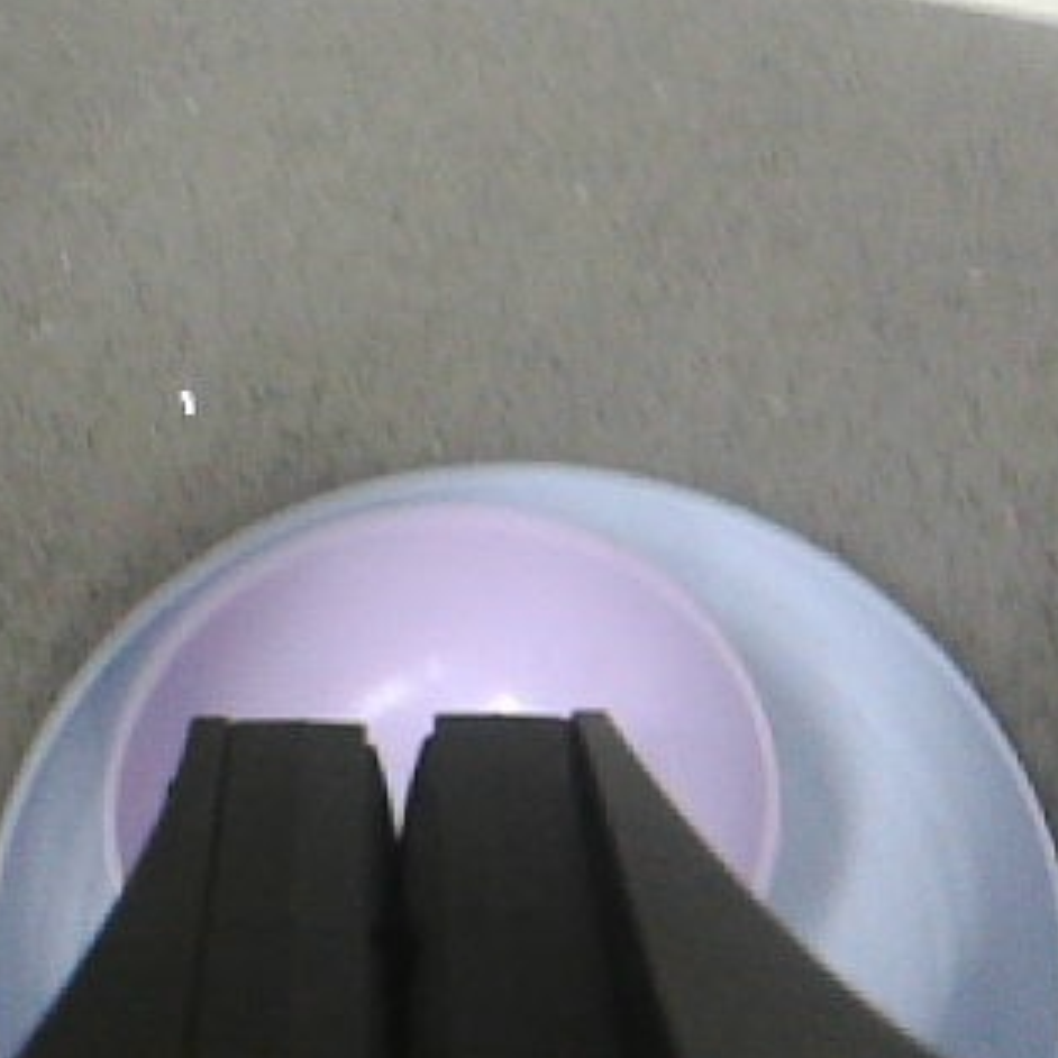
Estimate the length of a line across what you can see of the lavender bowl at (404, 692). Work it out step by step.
Actual size ≈ 13.0 cm
Edge pixels: (131, 687), (755, 700)
Size in pixels = √((755 - 131)² + (700 - 687)²) = 624 px
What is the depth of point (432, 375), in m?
0.490
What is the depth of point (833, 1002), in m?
0.081
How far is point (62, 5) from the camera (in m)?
0.638
